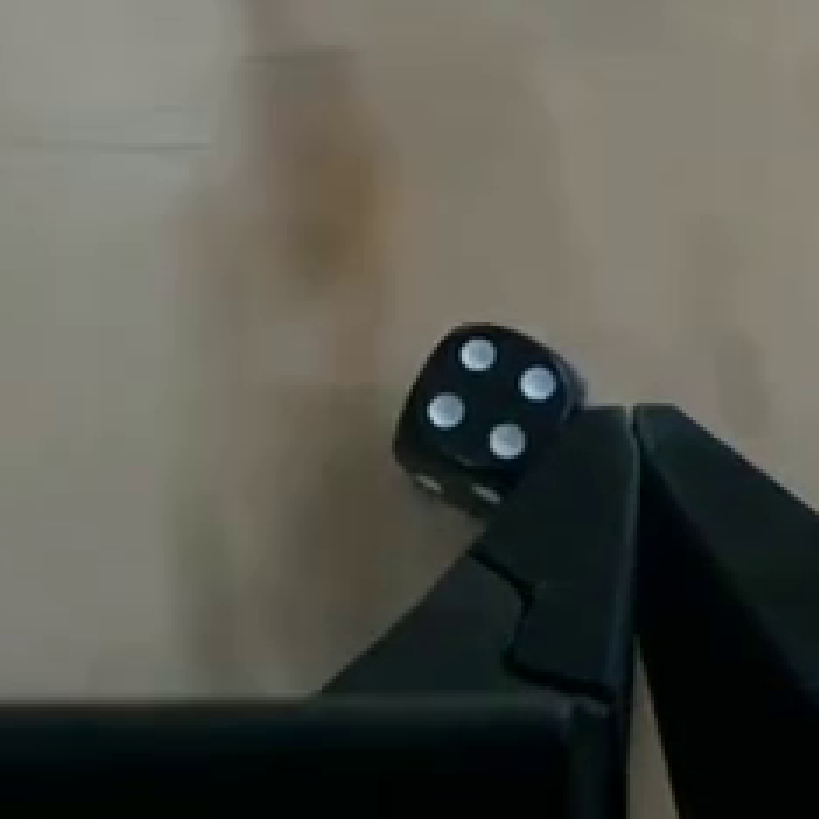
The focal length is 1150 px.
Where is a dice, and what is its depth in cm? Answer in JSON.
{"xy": [495, 400], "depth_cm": 10.5}
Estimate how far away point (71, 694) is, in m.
0.10
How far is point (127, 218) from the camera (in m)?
0.12
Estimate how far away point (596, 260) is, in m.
0.12
